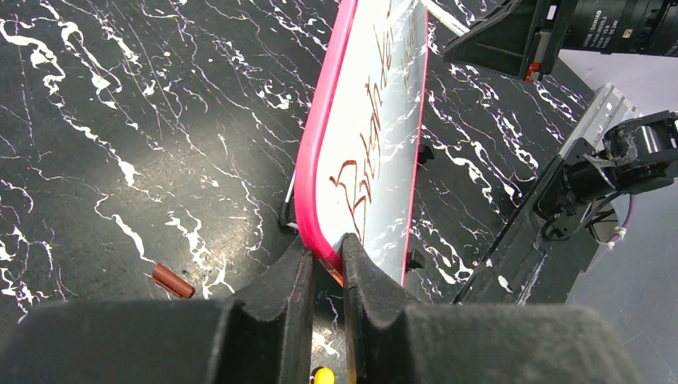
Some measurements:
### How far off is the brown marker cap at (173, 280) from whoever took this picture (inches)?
12 inches

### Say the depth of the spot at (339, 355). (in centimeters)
35 centimeters

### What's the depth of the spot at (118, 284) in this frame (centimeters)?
31 centimeters

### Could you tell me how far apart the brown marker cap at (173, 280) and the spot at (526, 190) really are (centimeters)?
48 centimeters

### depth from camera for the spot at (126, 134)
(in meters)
0.36 meters

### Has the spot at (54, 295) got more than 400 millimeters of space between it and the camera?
no

